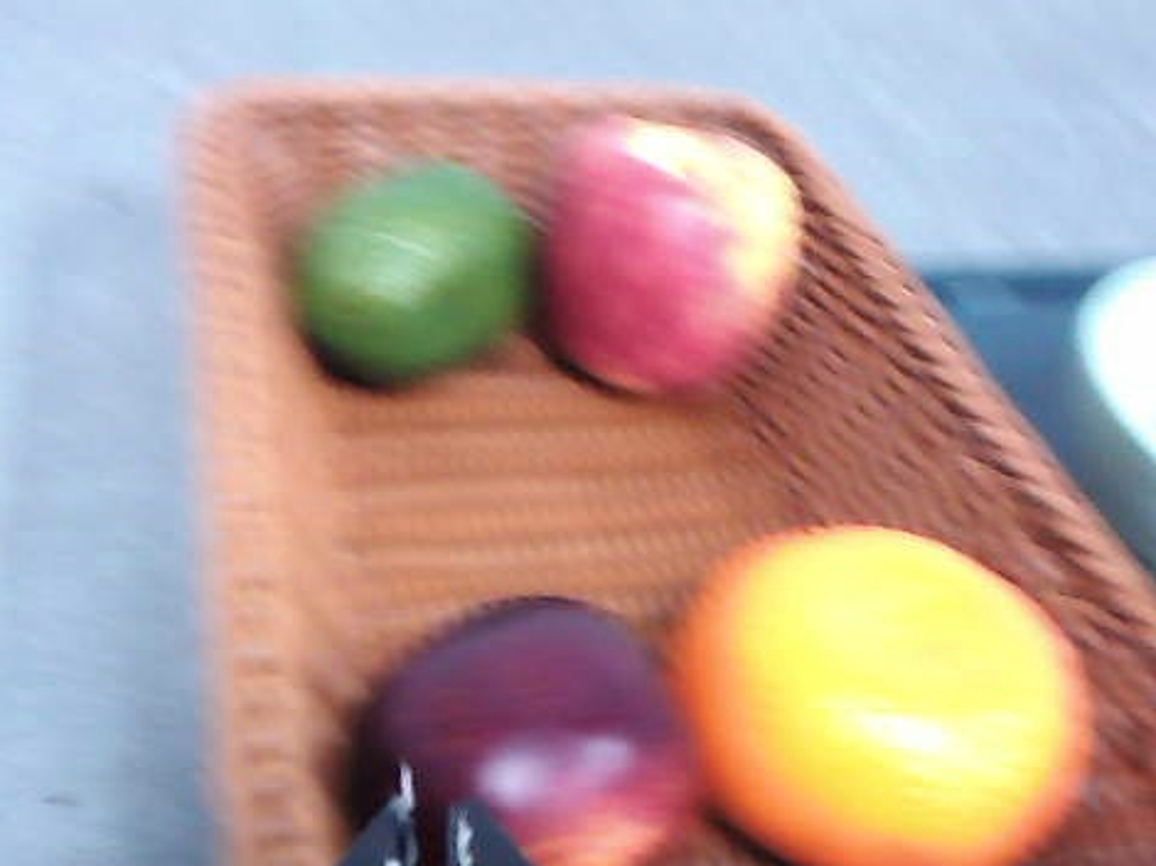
**Which way would a fan aimed from the bright orange at (889,704) at the red-and-yellow apple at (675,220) push the air, right or left as seen by the camera?**
Left

**Looking from the camera, on which side of the bright orange at (889,704) would you fail to find the red-and-yellow apple, right or left?**
Right

**Treating the image as a 2D array with row 0 at the bottom, is the bright orange at (889,704) in a higher-numbered row than the red-and-yellow apple?**
No

